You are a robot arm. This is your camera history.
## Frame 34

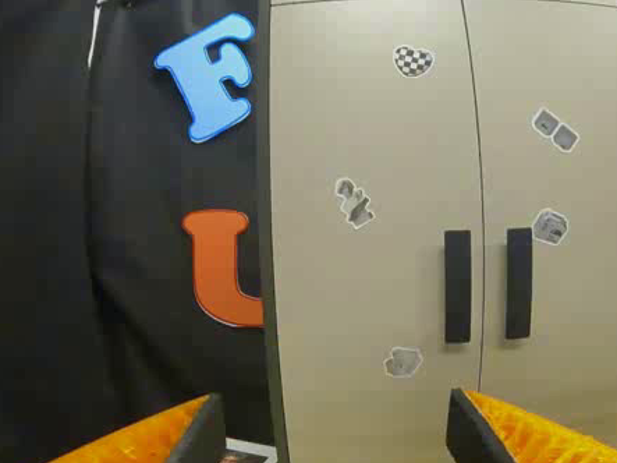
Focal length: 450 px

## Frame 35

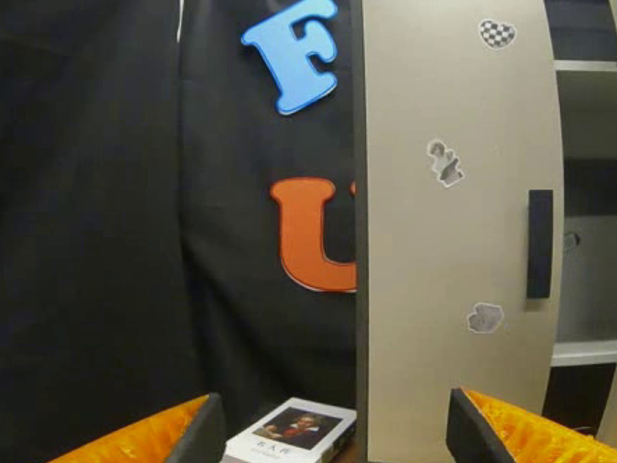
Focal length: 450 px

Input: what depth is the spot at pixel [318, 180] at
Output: 102.0 cm
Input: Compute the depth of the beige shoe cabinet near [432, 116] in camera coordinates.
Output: 50.8 cm
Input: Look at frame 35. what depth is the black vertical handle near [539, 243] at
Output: 47.3 cm
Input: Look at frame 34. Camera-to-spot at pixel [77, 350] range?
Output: 88.5 cm
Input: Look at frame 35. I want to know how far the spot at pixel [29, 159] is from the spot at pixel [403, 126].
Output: 68.4 cm
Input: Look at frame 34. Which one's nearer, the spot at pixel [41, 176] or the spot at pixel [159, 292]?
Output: The spot at pixel [41, 176]
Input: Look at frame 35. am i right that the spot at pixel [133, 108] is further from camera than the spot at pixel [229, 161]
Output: No
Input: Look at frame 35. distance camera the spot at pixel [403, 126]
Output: 51.9 cm
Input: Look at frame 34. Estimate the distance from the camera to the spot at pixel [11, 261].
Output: 75.5 cm
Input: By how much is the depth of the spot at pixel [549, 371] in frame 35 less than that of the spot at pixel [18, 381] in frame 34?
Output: 22.2 cm
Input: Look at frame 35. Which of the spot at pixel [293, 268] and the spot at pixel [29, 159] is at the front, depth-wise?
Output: The spot at pixel [29, 159]
